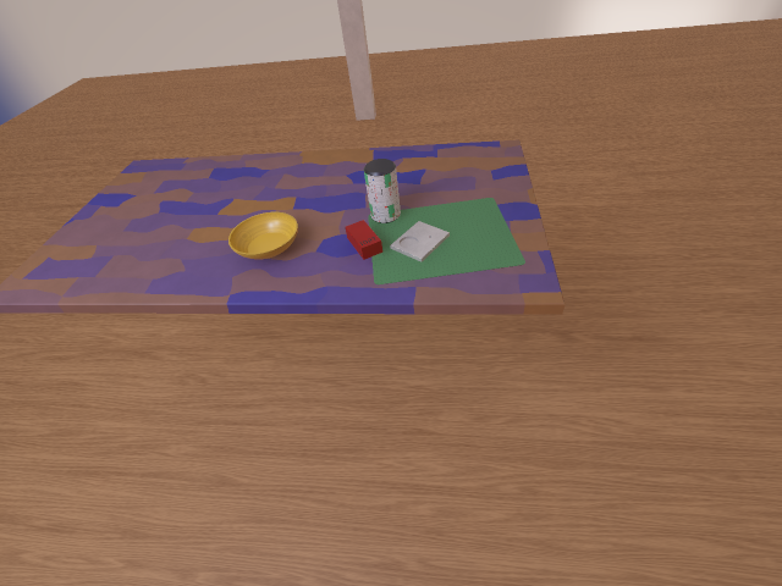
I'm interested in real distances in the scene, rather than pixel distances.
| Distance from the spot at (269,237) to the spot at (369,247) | 24.5 centimeters |
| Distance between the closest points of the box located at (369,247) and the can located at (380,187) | 3.5 centimeters |
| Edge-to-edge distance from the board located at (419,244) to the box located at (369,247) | 1.8 centimeters |
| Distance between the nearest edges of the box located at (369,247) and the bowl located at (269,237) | 9.9 centimeters |
